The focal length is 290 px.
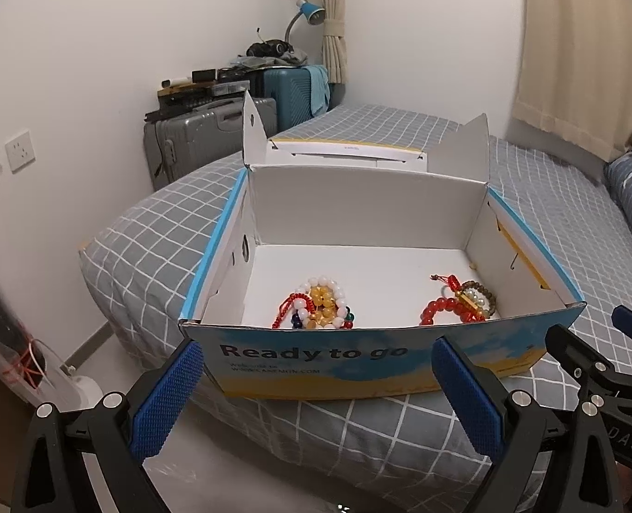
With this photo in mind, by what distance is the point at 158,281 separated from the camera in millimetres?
340

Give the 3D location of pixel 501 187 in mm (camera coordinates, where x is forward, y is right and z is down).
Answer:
(714, 566, -215)

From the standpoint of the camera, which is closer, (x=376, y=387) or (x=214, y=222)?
(x=376, y=387)

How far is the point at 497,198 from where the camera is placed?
318 mm

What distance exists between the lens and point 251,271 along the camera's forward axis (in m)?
0.356

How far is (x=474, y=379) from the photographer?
0.075 meters

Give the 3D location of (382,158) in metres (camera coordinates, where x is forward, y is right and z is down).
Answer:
(0.562, 0.140, -0.207)

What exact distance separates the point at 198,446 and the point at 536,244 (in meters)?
0.911

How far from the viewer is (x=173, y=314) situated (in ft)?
1.022

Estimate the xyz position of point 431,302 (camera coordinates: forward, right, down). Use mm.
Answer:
(310, 135, 53)

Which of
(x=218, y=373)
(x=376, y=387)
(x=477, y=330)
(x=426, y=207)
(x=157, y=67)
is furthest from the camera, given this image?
(x=157, y=67)

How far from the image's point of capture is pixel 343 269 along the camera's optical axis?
1.208 ft

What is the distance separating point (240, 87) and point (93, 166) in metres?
0.577

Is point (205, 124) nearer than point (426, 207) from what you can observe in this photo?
No

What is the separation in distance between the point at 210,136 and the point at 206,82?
0.891 feet

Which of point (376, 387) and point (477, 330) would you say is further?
point (376, 387)

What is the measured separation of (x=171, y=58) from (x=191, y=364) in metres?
1.071

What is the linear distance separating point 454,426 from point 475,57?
1393mm

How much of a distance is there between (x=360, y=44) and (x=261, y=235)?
4.197 feet

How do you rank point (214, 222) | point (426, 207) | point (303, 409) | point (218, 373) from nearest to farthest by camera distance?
point (218, 373) → point (303, 409) → point (426, 207) → point (214, 222)

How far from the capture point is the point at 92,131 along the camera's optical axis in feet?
1.959

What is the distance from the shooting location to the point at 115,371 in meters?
0.761

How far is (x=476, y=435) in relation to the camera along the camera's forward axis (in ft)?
0.212
